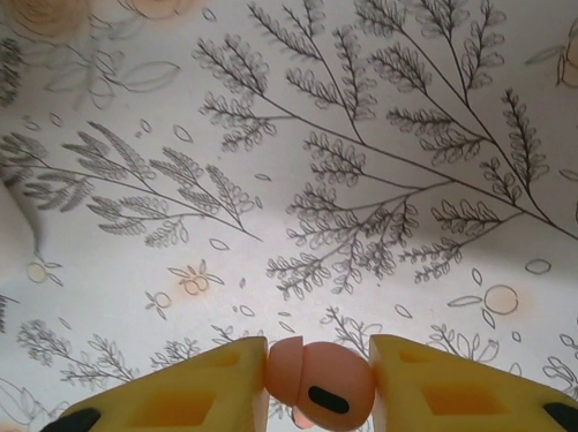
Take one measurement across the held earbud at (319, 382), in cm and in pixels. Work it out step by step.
Actual span: about 1.7 cm
Endpoints: (304, 413), (338, 344)
Apparent span = sqrt((338 - 304)^2 + (413 - 344)^2) = 77 px
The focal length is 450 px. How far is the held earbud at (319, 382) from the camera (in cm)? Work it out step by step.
Depth = focal length * actual span / apparent span = 450 * 1.7 / 77 = 9.9 cm
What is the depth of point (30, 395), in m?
0.18
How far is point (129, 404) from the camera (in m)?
0.07
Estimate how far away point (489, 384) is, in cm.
6.9
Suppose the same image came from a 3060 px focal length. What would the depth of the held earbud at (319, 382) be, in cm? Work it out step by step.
Depth = focal length * actual span / apparent span = 3060 * 1.7 / 77 = 67.6 cm
